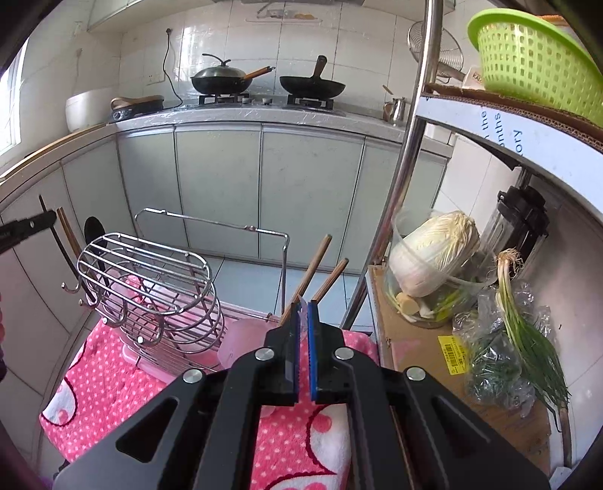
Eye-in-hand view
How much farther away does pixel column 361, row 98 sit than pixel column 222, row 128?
Around 34.8 centimetres, I think.
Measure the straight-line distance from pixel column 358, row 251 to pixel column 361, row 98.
~90.9 centimetres
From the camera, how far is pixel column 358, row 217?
I'd estimate 101.0 centimetres.
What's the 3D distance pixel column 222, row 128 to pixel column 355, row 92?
About 84.4 centimetres, straight-line.
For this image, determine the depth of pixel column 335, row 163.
Close to 86.8 centimetres.
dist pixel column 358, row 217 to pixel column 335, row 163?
Approximately 27.3 centimetres.
